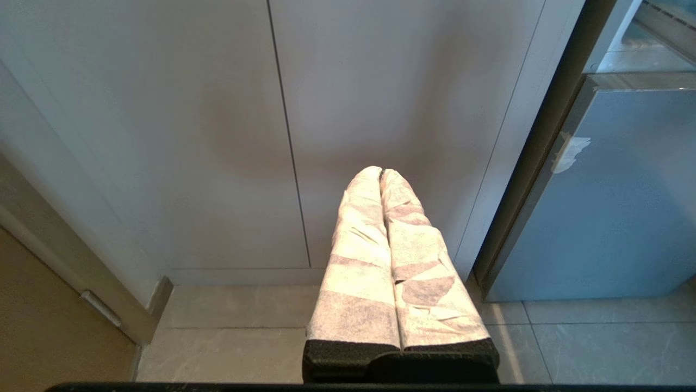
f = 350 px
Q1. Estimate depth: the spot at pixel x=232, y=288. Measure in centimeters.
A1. 125.2 cm

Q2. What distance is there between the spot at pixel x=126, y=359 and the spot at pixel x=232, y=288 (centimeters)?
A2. 35.6 cm

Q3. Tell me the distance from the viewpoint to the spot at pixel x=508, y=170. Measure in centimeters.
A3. 87.1 cm

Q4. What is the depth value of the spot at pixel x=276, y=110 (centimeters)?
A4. 74.0 cm

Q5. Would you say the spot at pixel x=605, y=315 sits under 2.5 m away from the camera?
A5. yes

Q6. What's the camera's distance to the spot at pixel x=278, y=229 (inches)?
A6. 40.6 in

